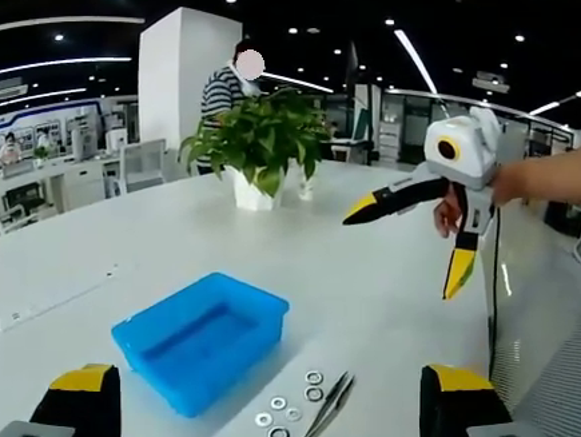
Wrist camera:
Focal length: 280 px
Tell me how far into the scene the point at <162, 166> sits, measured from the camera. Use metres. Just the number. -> 2.53
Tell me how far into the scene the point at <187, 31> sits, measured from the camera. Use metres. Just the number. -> 2.69
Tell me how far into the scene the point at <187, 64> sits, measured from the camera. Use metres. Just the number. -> 2.83
